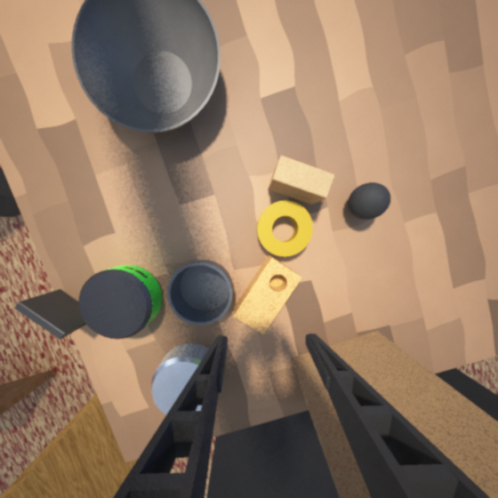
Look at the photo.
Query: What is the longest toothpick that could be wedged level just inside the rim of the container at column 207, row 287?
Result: 6.9 cm.
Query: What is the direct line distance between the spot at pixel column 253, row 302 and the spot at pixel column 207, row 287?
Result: 6.7 cm.
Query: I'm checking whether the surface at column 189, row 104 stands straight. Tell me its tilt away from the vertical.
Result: 56°.
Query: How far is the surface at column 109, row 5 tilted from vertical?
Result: 38°.
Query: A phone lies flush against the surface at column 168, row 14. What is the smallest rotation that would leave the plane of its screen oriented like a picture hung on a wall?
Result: 49°.
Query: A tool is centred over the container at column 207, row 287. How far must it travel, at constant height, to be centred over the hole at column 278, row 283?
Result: 9.3 cm.
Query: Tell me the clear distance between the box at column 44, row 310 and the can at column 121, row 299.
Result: 1.2 cm.
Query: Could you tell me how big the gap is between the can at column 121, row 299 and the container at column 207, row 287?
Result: 1.9 cm.
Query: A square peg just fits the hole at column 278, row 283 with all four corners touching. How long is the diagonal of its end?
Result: 2.2 cm.
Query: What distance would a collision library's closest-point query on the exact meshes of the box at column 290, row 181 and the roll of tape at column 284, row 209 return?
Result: 0.8 cm.
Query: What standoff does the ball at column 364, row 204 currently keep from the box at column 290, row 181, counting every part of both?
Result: 3.5 cm.
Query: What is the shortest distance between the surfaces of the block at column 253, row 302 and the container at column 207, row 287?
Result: 1.0 cm.
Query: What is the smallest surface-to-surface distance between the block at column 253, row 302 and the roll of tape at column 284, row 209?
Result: 0.5 cm.
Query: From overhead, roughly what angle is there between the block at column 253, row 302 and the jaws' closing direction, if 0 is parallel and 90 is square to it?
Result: 56°.
